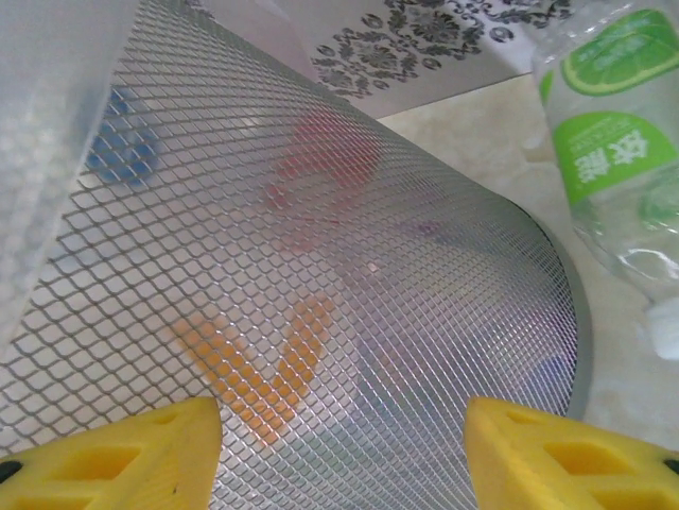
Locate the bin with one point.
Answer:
(351, 243)

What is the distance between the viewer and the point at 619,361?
198 mm

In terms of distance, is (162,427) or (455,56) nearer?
(162,427)

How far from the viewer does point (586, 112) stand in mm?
179

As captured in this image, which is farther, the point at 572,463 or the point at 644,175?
the point at 644,175

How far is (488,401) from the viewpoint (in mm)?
86

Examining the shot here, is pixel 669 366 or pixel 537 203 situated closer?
pixel 669 366

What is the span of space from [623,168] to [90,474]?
0.19 m

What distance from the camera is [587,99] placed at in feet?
0.59

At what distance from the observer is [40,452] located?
6.6 cm

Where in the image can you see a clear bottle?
(615, 138)

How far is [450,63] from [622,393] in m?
0.23

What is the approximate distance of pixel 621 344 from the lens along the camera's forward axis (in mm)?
198

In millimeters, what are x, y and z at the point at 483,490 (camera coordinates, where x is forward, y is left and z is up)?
(84, -29, -47)

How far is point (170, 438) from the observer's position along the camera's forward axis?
7.1 cm

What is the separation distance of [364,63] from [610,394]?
274 mm

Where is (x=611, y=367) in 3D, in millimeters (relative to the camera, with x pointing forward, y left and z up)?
(200, -131, -52)

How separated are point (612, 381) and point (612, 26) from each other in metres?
0.16

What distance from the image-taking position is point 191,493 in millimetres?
77
